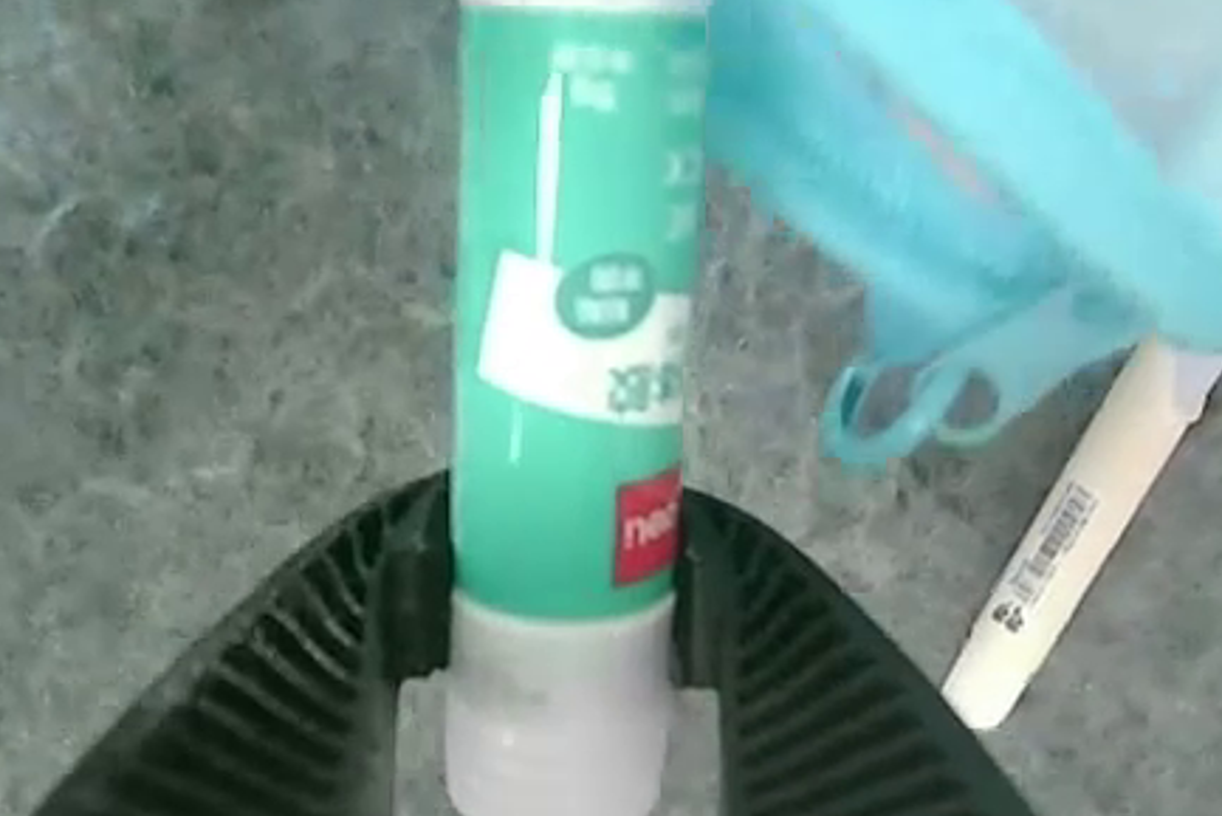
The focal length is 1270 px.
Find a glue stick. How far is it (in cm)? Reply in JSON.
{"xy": [565, 348], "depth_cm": 10.4}
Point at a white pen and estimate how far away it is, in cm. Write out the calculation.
Location: (1099, 518)
Endpoints: (1042, 508), (1112, 549)
Span in the image = √((1112 − 1042)² + (549 − 508)²) = 81 px
Physical span ≈ 1.3 cm
Depth = focal length × physical span / span in the image = 1270 × 1.3 / 81 = 20.4 cm
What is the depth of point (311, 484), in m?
0.207
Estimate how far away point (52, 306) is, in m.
0.198
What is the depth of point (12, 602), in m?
0.211
